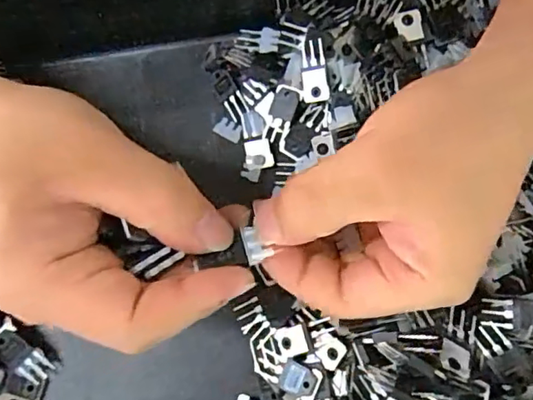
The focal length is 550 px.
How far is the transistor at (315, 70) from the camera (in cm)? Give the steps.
Endpoints: (315, 38), (316, 102)
True span: about 3.6 cm
Span in pixels = sqrt((316 - 315)^2 + (102 - 38)^2) = 64 px
Depth = focal length * true span / span in pixels = 550 * 3.6 / 64 = 30.9 cm
